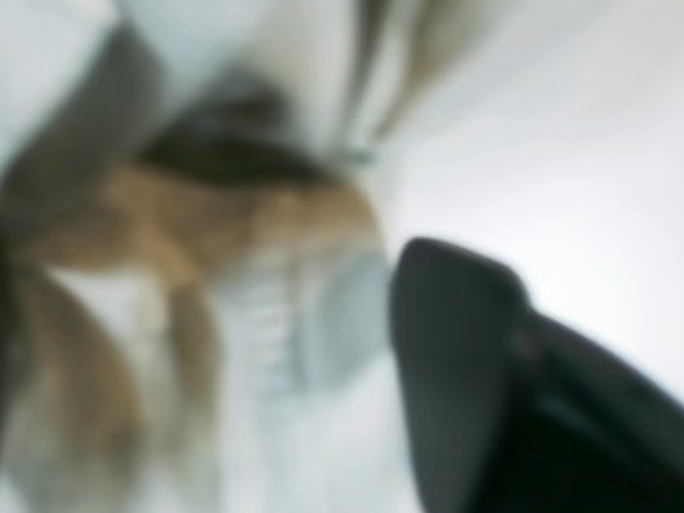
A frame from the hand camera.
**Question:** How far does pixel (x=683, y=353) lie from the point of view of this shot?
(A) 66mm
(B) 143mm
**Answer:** B

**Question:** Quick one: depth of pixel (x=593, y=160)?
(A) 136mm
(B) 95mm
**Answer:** A

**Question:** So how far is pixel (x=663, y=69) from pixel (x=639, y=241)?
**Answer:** 28mm

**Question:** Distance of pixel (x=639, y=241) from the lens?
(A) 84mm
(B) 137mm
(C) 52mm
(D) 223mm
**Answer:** B

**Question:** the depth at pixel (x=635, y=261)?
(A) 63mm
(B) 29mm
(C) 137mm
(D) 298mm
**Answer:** C

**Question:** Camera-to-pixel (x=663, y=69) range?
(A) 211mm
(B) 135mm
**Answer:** B

